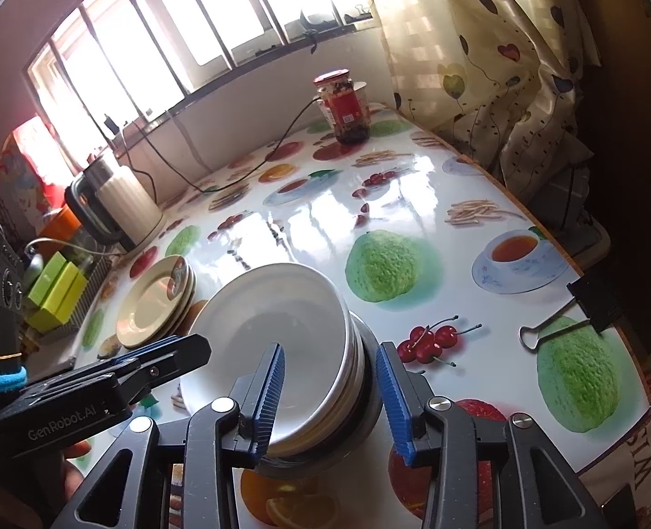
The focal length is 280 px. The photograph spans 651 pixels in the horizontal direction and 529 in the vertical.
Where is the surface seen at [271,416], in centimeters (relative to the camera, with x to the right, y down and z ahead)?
(-1.8, 4.9, 8.2)

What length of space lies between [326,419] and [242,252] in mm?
284

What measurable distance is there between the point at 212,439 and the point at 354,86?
1.968ft

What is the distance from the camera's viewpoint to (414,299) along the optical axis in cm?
22.4

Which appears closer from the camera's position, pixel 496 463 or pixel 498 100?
pixel 496 463

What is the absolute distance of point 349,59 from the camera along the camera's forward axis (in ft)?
1.818

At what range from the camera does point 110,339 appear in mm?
363

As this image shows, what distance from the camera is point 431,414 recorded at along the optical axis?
0.068 meters

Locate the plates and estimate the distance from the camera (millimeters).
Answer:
(153, 305), 329 millimeters

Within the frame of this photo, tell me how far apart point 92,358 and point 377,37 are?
0.912 m

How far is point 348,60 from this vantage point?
556 millimetres

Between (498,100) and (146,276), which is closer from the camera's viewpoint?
(146,276)

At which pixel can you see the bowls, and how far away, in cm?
(278, 332), 17.1 cm

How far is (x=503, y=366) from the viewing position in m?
0.157

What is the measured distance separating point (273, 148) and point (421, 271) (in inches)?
20.72

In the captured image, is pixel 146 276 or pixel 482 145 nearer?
pixel 146 276

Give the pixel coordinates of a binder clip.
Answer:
[591,305]

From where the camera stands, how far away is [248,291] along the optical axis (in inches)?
7.13

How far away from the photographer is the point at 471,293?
0.206 meters

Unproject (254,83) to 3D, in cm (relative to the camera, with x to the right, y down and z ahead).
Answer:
(-17.3, -44.3, 57.1)
